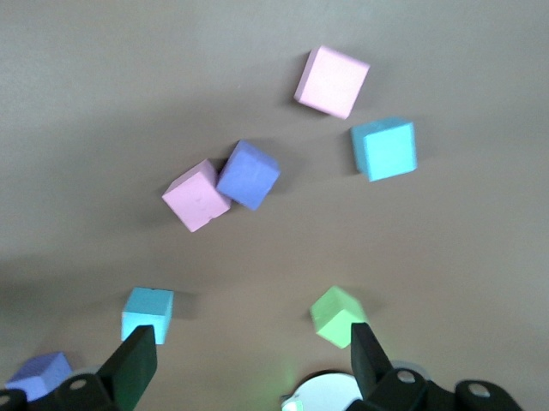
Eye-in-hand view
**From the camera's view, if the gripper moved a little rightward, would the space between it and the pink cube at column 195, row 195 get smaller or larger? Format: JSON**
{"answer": "larger"}

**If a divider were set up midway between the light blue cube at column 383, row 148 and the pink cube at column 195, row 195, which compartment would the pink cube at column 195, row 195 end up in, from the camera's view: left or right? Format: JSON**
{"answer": "left"}

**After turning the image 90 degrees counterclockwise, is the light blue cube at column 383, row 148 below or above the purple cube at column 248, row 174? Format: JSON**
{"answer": "above"}

